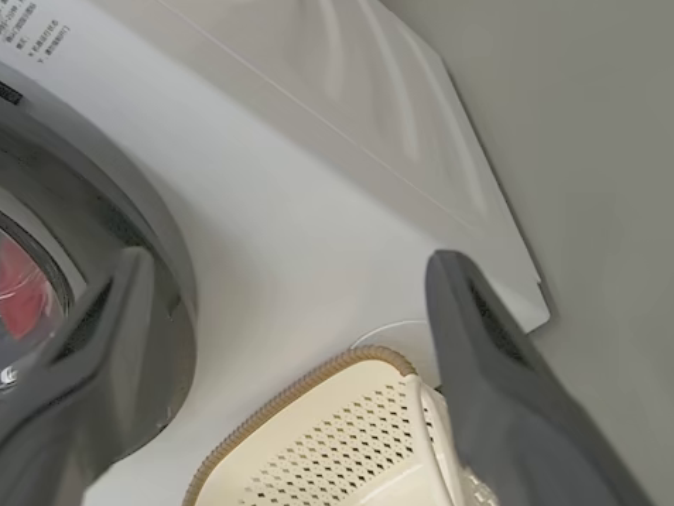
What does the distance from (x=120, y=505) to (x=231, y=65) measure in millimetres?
520

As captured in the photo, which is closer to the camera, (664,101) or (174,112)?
(174,112)

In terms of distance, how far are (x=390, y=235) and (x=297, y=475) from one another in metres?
0.282

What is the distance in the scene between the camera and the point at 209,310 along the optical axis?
20.59 inches

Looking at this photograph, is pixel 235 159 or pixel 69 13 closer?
pixel 69 13

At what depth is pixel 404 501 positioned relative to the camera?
2.057ft

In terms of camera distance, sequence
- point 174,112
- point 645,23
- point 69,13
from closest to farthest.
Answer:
point 69,13, point 174,112, point 645,23

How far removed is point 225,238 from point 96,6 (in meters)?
0.183

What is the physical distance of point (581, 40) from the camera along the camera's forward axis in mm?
703

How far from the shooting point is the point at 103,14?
1.120 feet

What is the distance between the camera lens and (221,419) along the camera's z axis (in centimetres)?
63.4

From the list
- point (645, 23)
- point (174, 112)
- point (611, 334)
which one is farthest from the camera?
point (645, 23)

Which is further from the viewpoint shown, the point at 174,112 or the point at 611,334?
the point at 611,334

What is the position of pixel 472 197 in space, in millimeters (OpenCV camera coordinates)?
(114, -48, 603)

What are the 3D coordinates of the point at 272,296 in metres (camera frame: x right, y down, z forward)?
(-0.049, 0.032, 0.522)

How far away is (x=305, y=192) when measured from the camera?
17.70 inches

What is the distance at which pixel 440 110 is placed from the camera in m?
0.686

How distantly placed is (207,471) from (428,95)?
41.1cm

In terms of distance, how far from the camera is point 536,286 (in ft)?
1.922

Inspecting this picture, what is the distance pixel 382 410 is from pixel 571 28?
0.433m

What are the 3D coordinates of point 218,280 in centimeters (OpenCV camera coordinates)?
(-8.6, 2.0, 50.0)

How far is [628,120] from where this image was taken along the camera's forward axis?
2.053 ft

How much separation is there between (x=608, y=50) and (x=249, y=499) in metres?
0.538
